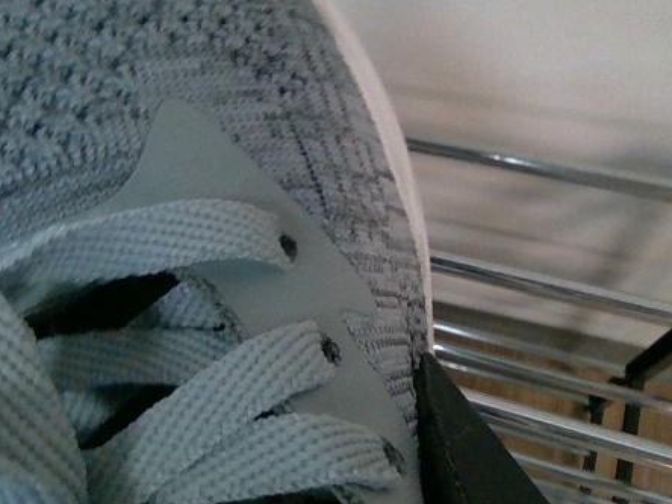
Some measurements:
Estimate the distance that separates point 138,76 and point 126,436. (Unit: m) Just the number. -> 0.050
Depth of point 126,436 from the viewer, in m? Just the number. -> 0.066
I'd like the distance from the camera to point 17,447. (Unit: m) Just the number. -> 0.061
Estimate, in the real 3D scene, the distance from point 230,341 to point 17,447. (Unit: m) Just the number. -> 0.025
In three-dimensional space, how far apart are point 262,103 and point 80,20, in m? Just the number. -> 0.029
